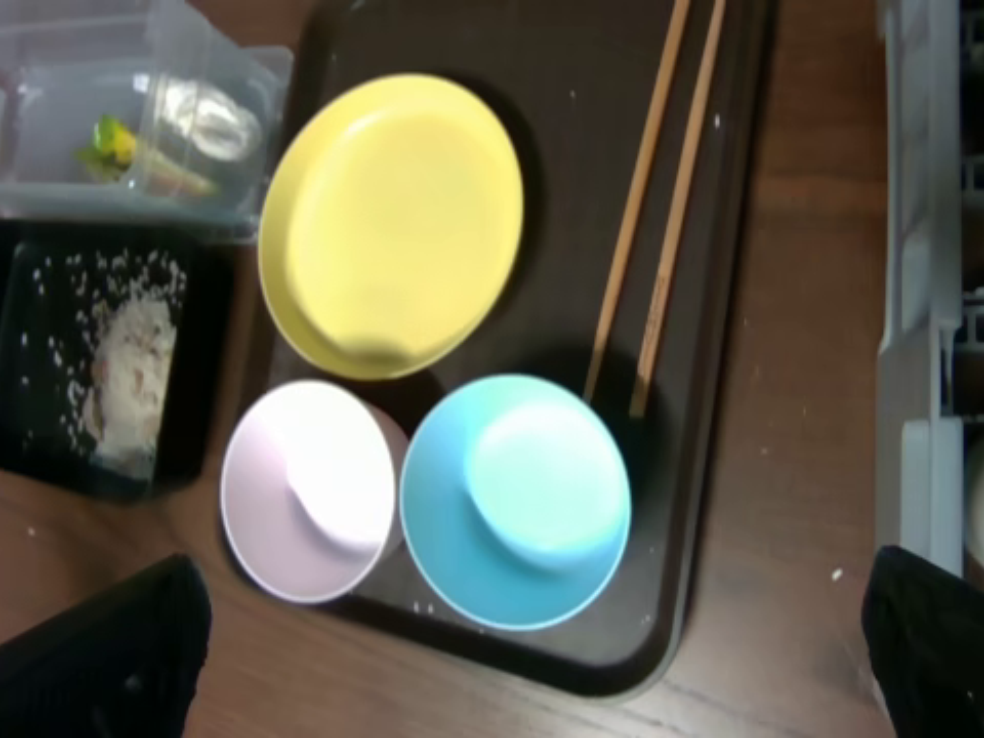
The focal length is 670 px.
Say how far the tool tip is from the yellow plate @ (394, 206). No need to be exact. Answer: approx. 35 centimetres
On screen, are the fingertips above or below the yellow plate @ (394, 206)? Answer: below
